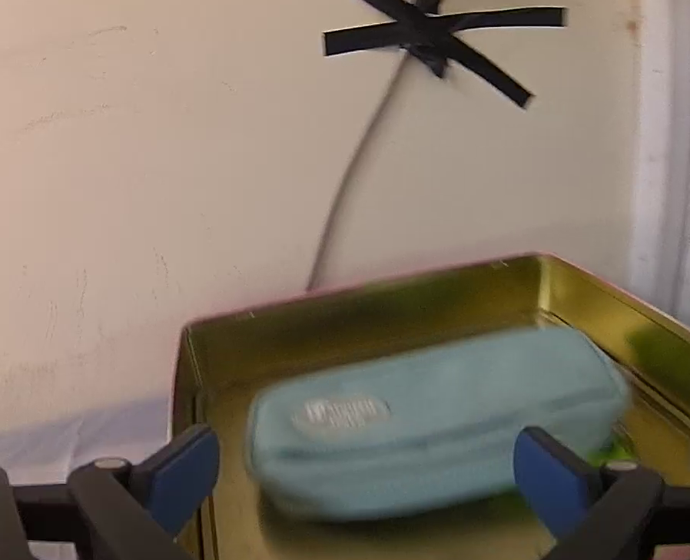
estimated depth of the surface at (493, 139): 0.487 m.
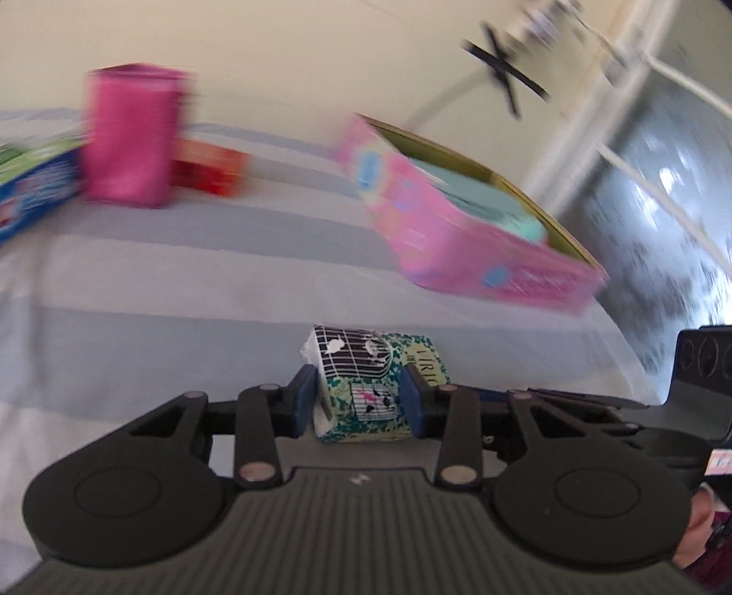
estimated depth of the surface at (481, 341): 0.257 m.
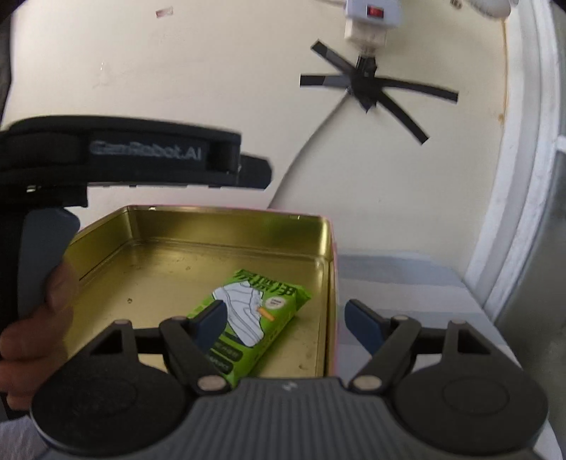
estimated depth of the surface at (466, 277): 0.413 m.
